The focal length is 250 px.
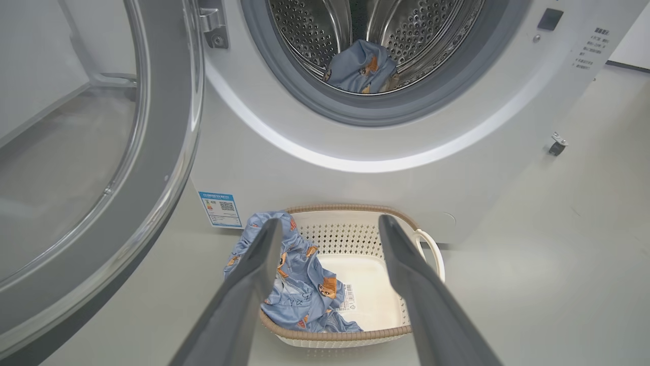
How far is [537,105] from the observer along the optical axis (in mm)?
354

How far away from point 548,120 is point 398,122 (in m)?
0.226

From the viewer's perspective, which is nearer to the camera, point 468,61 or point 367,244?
point 468,61

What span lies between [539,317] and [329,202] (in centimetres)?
54.5

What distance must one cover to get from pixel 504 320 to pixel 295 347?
447 millimetres

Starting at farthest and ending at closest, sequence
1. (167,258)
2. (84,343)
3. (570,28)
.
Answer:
(167,258), (84,343), (570,28)

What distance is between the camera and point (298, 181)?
1.457ft

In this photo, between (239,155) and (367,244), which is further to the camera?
(367,244)

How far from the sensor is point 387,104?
381 millimetres

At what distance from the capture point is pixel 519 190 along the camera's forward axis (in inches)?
36.07

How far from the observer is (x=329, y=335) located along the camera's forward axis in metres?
0.320

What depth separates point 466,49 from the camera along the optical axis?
357mm

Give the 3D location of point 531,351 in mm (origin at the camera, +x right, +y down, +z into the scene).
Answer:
(421, 320, 476)

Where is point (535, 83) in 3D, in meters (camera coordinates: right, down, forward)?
(0.304, -0.156, 0.343)

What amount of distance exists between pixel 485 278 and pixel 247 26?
2.308 ft

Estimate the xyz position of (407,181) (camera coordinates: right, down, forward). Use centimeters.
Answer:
(14.9, -2.0, 44.2)

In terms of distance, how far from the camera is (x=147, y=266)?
1.606 ft

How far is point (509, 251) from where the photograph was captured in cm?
67.4

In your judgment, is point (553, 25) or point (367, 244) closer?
point (553, 25)

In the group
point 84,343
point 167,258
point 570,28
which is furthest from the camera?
point 167,258

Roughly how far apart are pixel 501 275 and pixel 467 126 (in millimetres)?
440

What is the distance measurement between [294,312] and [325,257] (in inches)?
8.31

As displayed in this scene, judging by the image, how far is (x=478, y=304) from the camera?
53.7cm
